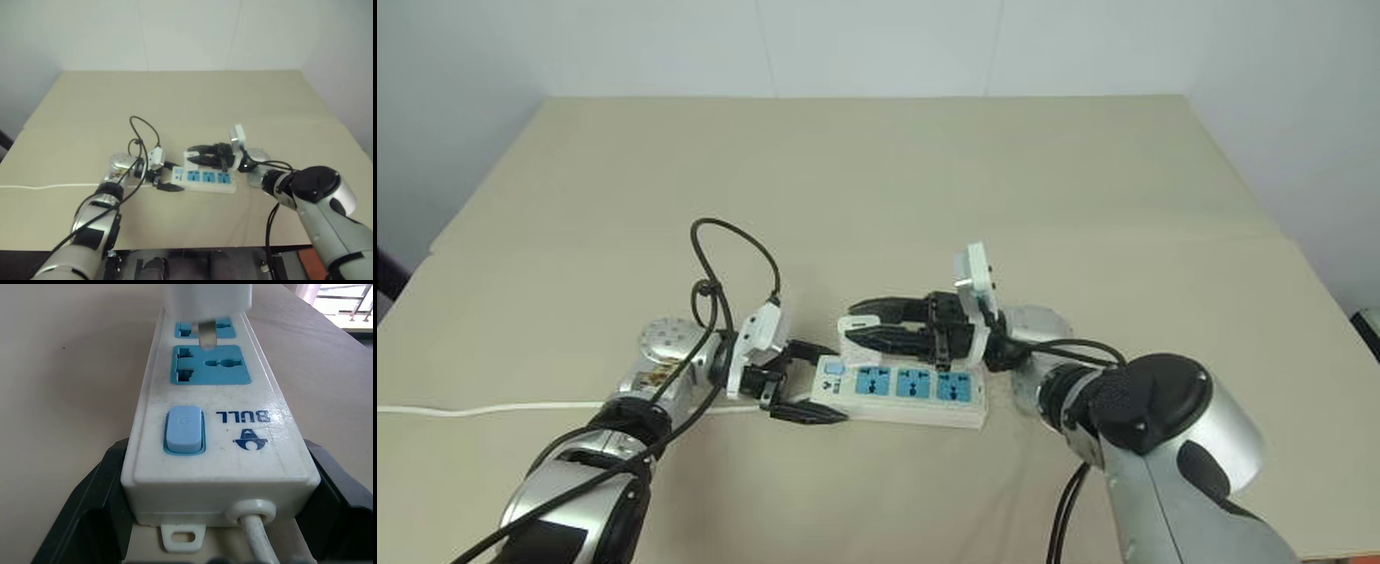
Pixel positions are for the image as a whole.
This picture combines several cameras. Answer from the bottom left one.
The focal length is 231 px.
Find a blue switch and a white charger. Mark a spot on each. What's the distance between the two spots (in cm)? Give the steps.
Blue switch: pixel (185, 429), depth ~ 7.5 cm
White charger: pixel (207, 298), depth ~ 6.3 cm
Offset in the image plane ~ 3.7 cm
Depth offset = 7.5 - 6.3 = 1.2 cm
Distance = sqrt(offset in the image plane**2 + depth offset**2) = sqrt(3.7**2 + 1.2**2) = 3.9 cm
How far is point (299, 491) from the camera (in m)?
0.07
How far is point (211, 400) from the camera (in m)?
0.09
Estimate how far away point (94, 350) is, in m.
0.18
